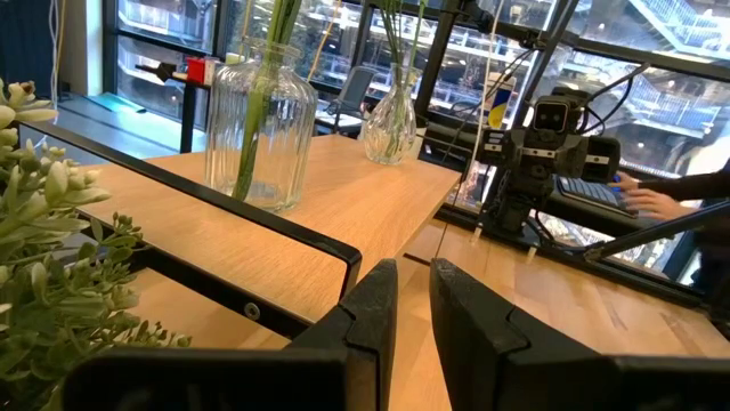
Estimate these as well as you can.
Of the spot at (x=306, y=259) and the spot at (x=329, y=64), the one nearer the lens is the spot at (x=306, y=259).
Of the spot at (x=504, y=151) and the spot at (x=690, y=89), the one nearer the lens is the spot at (x=504, y=151).
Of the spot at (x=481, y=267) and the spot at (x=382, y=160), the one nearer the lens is the spot at (x=382, y=160).
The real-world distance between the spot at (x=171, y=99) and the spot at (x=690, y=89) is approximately 472 cm.
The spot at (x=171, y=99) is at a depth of 374 cm.
